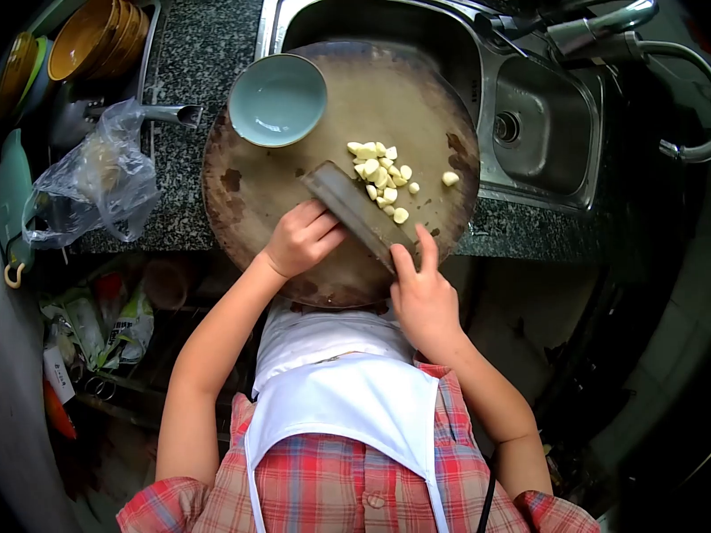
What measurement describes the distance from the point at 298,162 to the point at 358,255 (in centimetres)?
16.1

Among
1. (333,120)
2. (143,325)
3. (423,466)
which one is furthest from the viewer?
(143,325)

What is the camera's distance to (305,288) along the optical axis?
0.416m

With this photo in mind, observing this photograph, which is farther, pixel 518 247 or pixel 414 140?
pixel 518 247

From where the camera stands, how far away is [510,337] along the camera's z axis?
104.9cm

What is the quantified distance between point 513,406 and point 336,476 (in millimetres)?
250

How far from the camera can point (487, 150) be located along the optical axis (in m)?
0.399

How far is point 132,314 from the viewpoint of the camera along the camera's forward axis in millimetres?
824

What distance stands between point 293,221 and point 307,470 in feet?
0.839

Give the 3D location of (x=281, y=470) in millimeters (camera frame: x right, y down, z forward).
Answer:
(-56, 150, 155)

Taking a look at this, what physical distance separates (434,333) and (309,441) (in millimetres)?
179

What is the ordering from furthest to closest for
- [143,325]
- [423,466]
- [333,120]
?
1. [143,325]
2. [333,120]
3. [423,466]

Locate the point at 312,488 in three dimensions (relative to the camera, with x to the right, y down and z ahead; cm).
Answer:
(-3.2, 15.3, 14.3)

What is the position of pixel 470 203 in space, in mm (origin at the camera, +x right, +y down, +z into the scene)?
(172, -97, 381)

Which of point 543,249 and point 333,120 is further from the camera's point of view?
point 543,249

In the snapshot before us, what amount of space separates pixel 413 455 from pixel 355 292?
279mm

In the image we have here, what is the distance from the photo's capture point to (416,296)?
0.989ft

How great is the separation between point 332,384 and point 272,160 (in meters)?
0.283

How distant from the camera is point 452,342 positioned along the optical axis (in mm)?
289

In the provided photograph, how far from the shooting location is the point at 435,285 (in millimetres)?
301

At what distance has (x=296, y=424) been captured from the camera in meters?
0.151

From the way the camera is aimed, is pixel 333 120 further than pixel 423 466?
Yes

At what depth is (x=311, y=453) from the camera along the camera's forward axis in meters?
0.166
